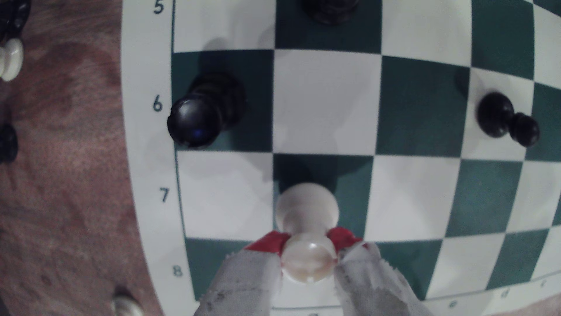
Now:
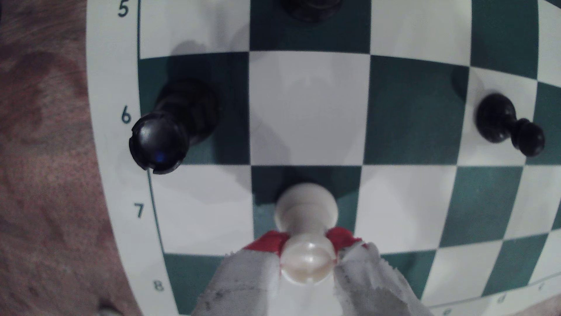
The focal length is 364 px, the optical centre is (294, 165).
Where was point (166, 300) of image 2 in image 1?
[183, 286]
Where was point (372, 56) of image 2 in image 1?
[383, 56]
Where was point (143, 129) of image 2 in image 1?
[181, 108]
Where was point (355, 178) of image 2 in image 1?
[368, 167]
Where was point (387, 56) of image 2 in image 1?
[397, 57]
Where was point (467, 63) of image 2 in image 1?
[468, 64]
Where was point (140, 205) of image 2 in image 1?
[166, 190]
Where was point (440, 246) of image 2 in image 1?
[446, 236]
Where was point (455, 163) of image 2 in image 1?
[459, 156]
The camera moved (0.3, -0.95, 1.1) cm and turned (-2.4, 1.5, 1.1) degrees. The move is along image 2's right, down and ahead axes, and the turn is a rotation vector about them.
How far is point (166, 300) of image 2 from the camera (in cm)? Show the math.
Match in image 1: (183, 286)
Lens distortion: too large to triangulate
Estimated depth ≈ 13.9 cm
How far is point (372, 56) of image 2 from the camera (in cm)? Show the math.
Match in image 1: (383, 56)
Lens distortion: too large to triangulate
Estimated depth ≈ 10.4 cm
